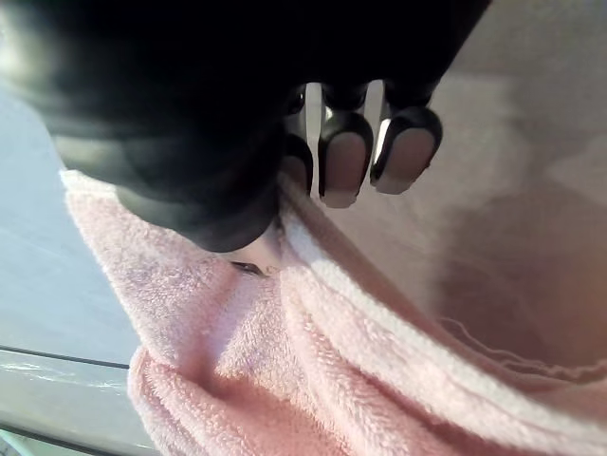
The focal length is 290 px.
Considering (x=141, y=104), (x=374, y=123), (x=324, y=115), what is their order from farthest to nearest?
(x=374, y=123), (x=324, y=115), (x=141, y=104)

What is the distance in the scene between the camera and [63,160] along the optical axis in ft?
0.174

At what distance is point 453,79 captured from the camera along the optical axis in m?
0.116

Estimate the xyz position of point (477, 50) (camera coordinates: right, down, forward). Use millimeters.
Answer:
(71, -73, 110)

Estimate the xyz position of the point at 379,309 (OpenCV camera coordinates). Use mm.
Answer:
(34, 28, 115)

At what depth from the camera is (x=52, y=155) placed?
0.173m

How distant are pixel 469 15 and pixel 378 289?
3.65 inches

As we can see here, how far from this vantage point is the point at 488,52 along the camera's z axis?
0.361 feet

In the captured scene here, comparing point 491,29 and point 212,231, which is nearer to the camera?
point 212,231

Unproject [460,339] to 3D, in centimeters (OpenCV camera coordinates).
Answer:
(10.2, 6.2, 17.5)

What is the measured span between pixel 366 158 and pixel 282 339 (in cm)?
8.4

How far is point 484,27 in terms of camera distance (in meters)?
0.106

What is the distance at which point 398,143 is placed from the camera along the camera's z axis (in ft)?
0.300

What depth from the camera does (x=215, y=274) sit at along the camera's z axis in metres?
0.123

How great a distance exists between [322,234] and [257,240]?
0.094 feet

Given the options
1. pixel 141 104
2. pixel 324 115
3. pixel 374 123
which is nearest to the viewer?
pixel 141 104

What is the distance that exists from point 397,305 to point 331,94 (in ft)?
0.279

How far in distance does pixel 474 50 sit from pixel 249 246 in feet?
0.378

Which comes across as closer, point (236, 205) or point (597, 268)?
point (236, 205)

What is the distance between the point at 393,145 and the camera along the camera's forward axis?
92 millimetres

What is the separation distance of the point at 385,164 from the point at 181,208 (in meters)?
0.071

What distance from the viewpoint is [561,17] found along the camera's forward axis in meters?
0.100

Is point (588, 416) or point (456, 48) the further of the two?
point (588, 416)
